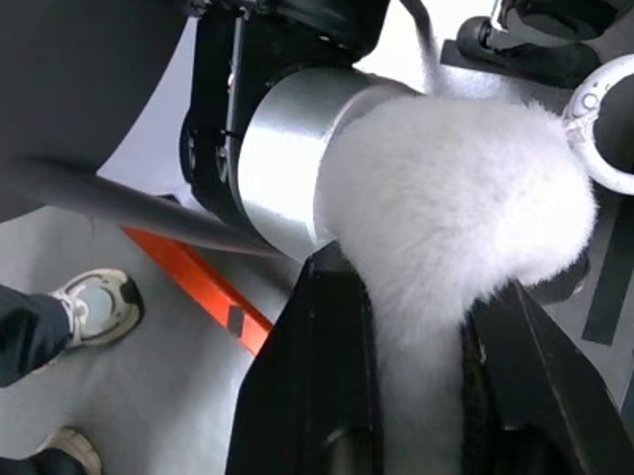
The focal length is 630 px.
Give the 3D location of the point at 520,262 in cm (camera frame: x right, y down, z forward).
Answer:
(2.4, 0.3, 7.4)

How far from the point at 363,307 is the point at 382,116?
2.7cm

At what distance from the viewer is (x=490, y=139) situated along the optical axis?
0.075 m

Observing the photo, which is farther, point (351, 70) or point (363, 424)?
point (351, 70)

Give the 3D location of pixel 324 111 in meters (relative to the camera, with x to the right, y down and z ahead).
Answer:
(0.003, -0.046, 0.225)

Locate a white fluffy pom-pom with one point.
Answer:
[464, 210]

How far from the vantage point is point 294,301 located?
2.96 inches

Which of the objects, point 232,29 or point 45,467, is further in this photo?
point 45,467

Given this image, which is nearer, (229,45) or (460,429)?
(460,429)

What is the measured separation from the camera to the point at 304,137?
0.736 ft

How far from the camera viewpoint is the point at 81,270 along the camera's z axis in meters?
1.123

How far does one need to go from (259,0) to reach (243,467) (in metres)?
0.191

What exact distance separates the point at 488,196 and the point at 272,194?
6.50 inches

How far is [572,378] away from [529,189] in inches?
0.87

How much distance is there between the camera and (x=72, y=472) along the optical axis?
1.004 m

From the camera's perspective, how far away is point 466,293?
0.235 feet

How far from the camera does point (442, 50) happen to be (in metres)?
0.816

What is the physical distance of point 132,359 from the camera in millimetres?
1074
